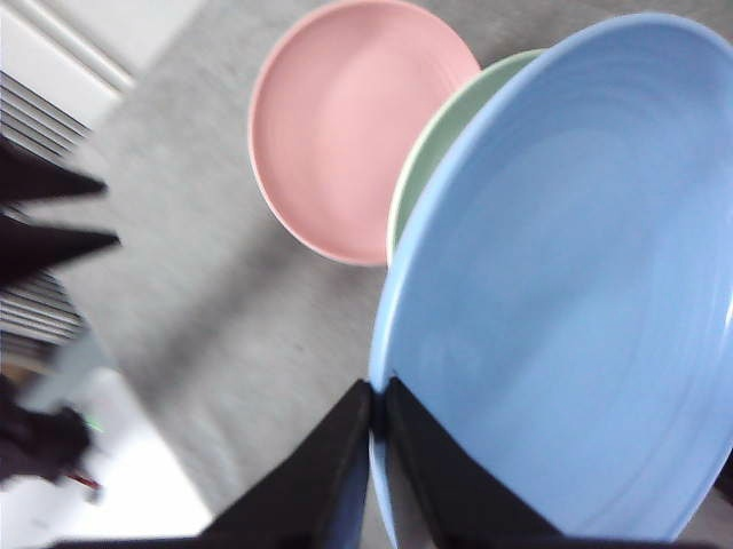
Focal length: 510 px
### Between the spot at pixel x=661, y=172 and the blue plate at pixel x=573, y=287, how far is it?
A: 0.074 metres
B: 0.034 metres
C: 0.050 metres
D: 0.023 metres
C

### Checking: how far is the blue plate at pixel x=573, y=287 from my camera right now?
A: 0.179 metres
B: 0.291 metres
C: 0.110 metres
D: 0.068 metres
A

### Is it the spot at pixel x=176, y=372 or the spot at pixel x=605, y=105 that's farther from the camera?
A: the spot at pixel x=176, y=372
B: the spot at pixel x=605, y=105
A

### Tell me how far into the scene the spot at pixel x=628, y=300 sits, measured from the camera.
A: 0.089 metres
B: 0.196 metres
B

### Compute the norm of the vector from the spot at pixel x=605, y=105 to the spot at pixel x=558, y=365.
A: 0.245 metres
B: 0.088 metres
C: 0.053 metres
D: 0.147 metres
B

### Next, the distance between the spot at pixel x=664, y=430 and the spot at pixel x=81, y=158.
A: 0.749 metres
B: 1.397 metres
A

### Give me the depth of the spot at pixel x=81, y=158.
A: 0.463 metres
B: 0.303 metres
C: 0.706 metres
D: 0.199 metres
C

